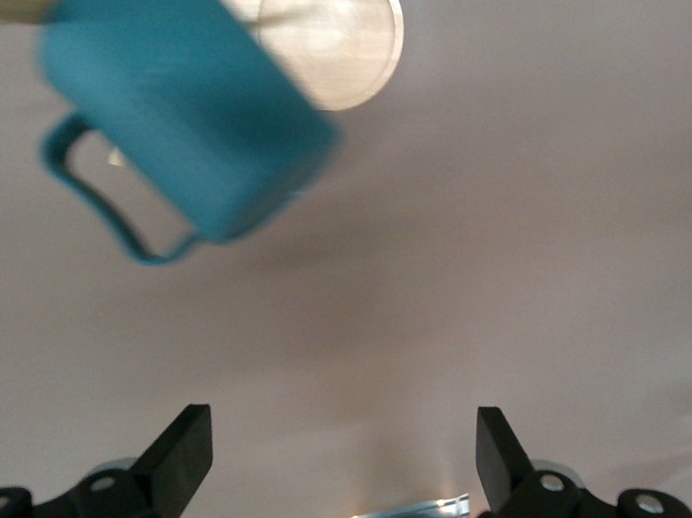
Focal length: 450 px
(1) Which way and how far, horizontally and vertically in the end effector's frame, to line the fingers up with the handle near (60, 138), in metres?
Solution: left: 0.147, up: 0.110
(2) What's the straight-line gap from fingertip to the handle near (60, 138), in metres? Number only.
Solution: 0.196
